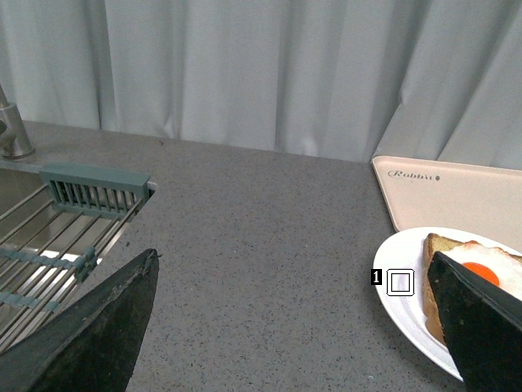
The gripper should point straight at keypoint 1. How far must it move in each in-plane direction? Right: 15.5 centimetres, down: 20.5 centimetres
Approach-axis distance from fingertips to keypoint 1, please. 20.6 centimetres
